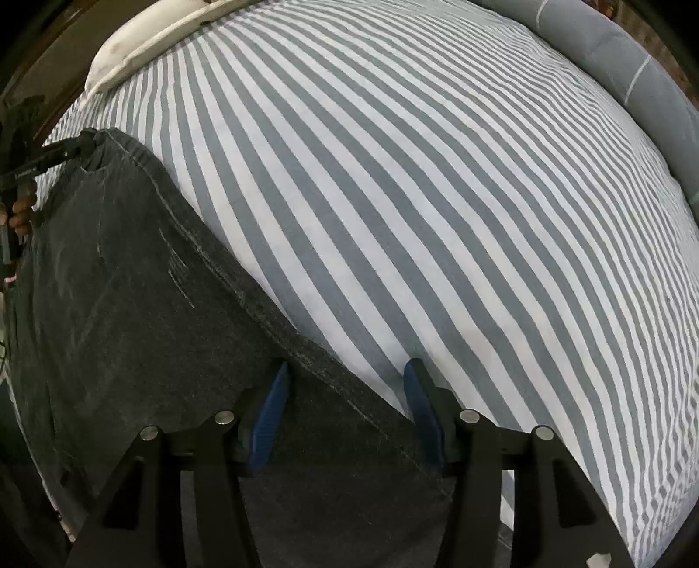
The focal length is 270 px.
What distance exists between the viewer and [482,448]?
6.0 cm

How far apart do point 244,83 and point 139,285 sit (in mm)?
169

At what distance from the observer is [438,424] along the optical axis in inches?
2.89

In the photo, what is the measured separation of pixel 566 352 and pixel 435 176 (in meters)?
0.106

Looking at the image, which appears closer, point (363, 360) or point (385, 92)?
point (363, 360)

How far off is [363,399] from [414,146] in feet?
0.414

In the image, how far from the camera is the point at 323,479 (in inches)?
4.13

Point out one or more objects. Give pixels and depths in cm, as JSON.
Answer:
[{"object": "jeans", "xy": [131, 306], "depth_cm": 11.6}]

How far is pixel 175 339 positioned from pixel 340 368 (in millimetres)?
81

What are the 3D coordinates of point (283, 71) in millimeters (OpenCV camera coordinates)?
(-49, -174, 150)

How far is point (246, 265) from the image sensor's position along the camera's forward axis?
0.115m

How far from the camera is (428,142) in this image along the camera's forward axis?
0.122 m

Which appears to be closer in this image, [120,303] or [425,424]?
[425,424]

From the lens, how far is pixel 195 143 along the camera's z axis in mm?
140

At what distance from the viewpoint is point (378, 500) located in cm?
10.1

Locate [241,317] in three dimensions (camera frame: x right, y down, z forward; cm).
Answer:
(-4.5, 0.9, 11.1)

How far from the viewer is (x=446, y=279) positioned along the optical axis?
10.5 centimetres

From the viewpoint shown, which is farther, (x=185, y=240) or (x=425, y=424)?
(x=185, y=240)
